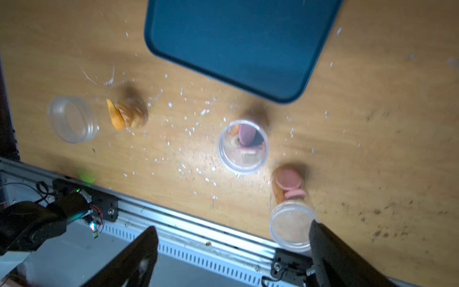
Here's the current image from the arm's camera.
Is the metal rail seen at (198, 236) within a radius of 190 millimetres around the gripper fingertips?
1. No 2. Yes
1.
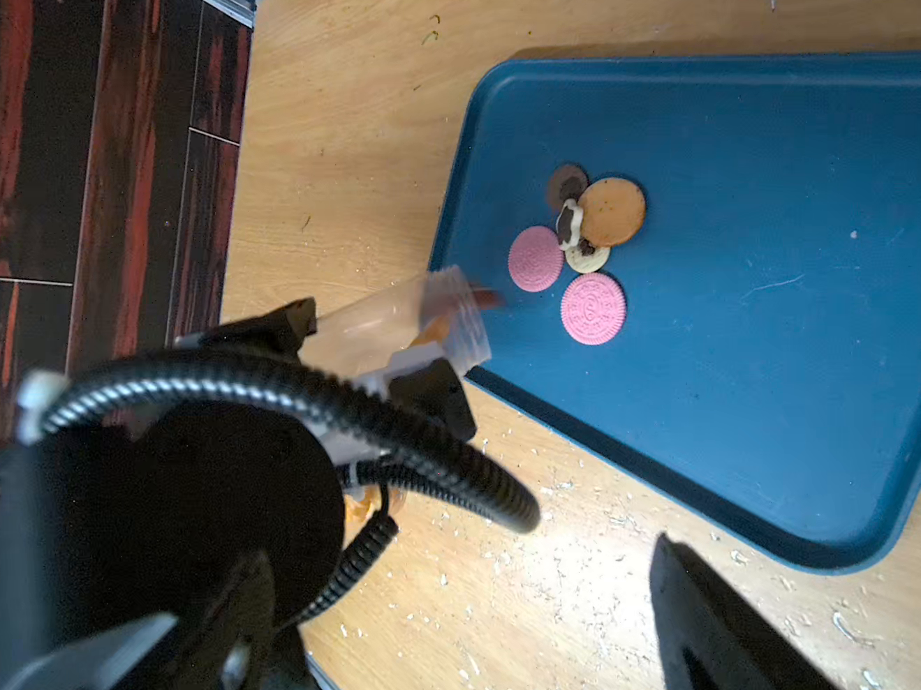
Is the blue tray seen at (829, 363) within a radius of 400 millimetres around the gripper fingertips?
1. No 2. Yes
2.
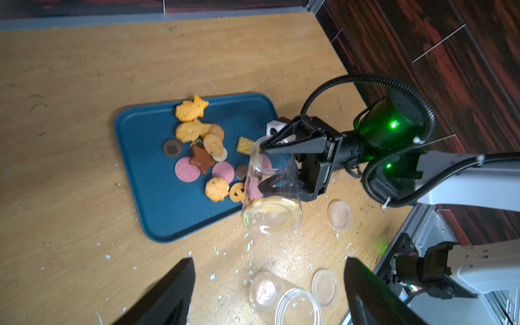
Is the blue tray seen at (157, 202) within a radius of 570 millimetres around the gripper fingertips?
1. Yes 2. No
1.
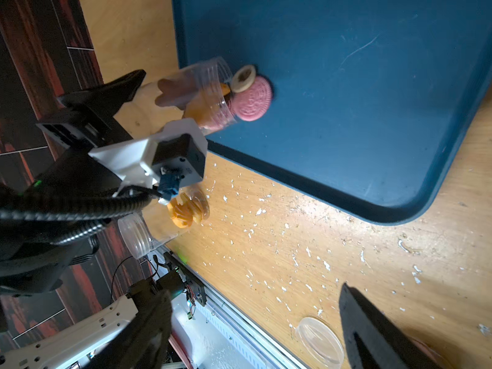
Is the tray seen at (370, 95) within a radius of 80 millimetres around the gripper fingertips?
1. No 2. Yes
1.
